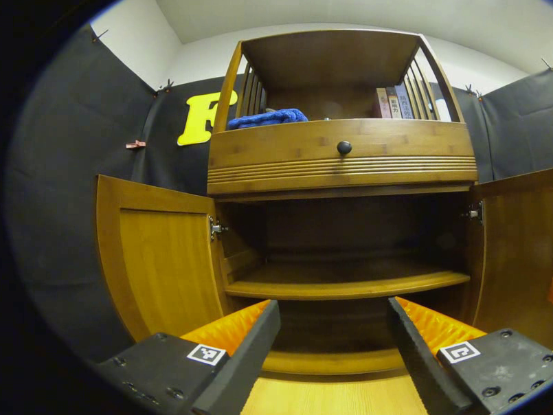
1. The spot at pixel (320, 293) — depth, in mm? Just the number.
388
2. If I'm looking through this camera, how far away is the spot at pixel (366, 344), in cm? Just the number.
49.9
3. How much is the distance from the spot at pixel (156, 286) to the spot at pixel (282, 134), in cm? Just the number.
36.8
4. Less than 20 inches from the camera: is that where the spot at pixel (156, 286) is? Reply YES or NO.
YES
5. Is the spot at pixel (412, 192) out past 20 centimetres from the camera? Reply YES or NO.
YES
